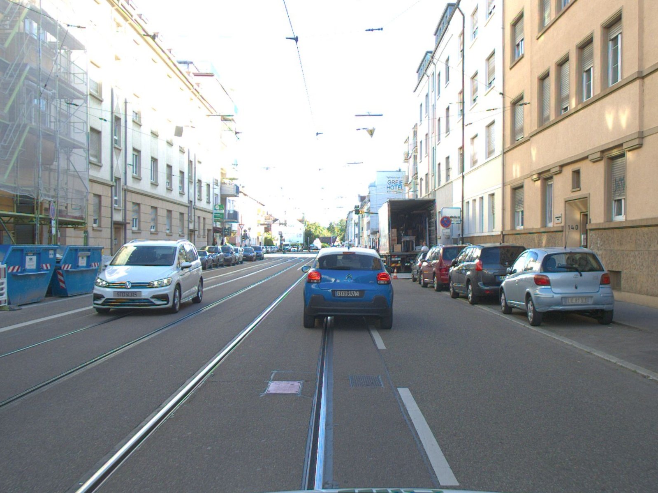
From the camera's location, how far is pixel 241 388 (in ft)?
23.6

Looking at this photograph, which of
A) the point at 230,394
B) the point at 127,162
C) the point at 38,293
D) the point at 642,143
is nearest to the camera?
the point at 230,394

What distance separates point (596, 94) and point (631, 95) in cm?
207

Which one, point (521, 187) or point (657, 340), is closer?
point (657, 340)

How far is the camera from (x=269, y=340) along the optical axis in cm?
1069

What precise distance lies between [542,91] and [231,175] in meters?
59.5

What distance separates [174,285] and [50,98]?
13.2 m

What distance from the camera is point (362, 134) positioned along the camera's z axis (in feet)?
83.0

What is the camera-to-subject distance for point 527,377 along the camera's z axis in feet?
25.7

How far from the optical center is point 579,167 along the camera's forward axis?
20543 mm

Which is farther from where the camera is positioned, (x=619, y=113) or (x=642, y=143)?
(x=619, y=113)

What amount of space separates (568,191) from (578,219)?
92 cm

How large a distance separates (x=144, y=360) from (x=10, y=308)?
8953mm

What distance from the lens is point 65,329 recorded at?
12340mm

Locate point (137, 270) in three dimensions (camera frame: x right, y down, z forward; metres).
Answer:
(-4.43, 0.53, 15.56)

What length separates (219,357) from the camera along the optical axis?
9.19 metres

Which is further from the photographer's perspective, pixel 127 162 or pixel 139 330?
pixel 127 162

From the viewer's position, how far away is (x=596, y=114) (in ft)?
61.8

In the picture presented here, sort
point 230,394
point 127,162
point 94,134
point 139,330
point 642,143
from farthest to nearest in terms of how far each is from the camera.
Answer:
point 127,162 > point 94,134 > point 642,143 > point 139,330 > point 230,394

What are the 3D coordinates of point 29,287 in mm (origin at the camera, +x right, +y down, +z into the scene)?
(-8061, 1056, 18236)

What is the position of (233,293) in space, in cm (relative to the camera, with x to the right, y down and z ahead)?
(-304, 142, 2127)

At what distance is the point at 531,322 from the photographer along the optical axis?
13.4 metres

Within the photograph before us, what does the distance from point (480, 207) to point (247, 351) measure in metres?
26.9
